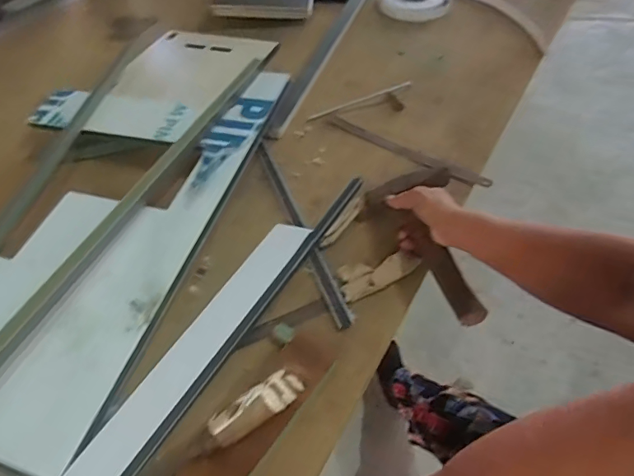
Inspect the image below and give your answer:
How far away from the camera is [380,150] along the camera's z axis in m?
0.770

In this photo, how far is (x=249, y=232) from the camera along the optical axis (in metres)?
0.655

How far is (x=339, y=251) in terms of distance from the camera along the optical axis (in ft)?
2.064

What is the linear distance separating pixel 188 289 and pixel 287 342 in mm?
160

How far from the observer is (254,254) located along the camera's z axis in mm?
608

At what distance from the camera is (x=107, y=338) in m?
0.525

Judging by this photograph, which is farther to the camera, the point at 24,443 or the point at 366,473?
the point at 366,473

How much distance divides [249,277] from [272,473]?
0.230 meters

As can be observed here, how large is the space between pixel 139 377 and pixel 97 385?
0.043 metres

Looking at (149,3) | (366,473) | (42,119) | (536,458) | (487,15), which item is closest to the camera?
(536,458)

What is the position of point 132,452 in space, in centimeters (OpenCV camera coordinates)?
(-18.6, 21.7, 46.3)

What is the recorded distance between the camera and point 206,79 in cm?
103.2

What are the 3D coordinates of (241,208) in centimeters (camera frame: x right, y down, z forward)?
(-11.3, -4.4, 68.0)

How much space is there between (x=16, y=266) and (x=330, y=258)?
43.6cm

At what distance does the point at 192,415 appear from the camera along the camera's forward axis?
0.496 m

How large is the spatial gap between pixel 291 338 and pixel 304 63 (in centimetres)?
92.2

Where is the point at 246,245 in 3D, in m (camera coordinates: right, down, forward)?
(-0.099, 0.010, 0.640)

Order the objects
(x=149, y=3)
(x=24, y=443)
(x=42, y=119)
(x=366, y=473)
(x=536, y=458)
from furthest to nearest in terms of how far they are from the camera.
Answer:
(x=149, y=3) > (x=366, y=473) > (x=42, y=119) > (x=24, y=443) > (x=536, y=458)

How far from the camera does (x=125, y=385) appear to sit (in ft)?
1.662

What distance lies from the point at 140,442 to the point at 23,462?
112 mm

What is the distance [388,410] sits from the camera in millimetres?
1044

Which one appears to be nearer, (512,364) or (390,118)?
(390,118)

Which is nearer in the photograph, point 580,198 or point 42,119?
point 42,119
